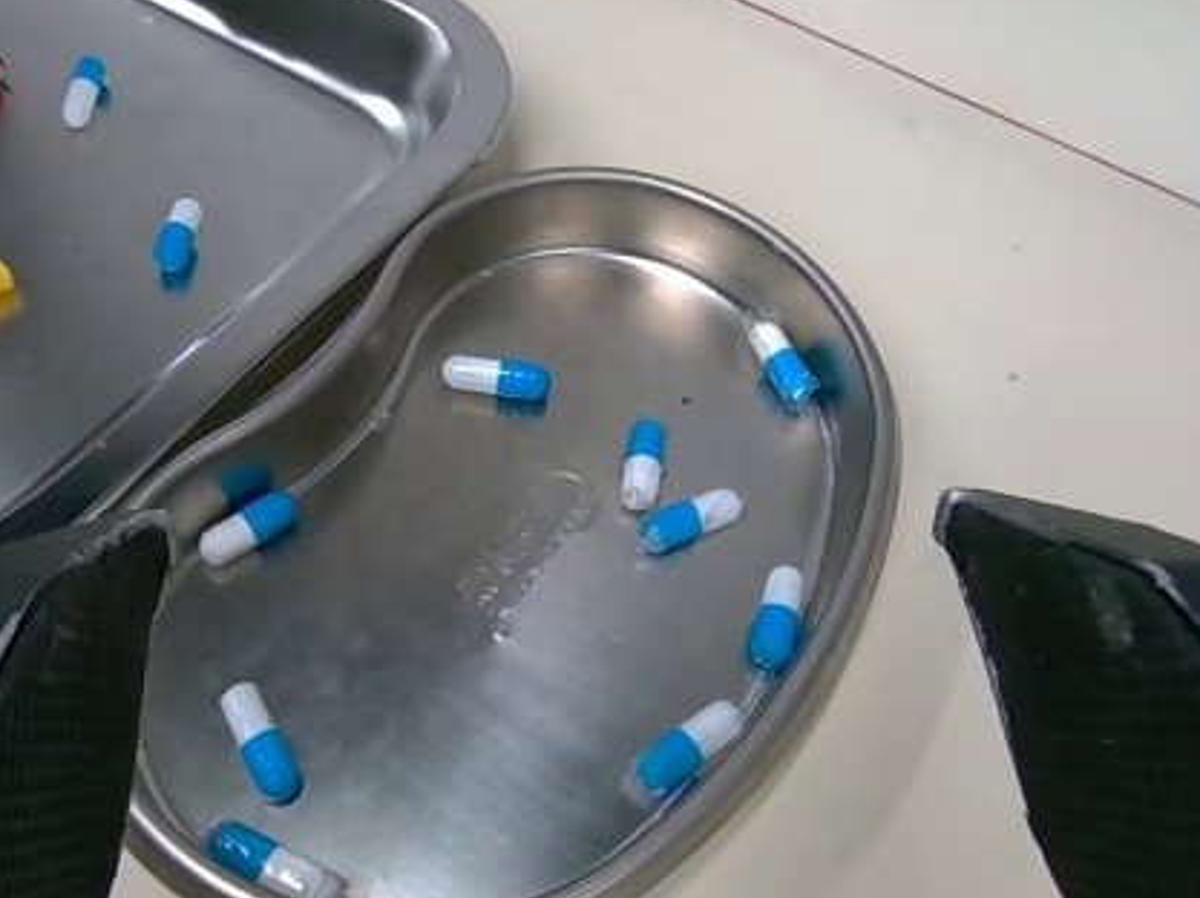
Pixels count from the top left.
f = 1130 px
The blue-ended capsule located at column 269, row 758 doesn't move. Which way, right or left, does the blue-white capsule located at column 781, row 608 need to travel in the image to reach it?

left

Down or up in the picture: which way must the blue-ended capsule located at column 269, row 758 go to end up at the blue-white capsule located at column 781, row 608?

up

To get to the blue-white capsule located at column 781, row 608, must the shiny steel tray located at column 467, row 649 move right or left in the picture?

right

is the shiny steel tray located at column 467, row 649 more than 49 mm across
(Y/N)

Y

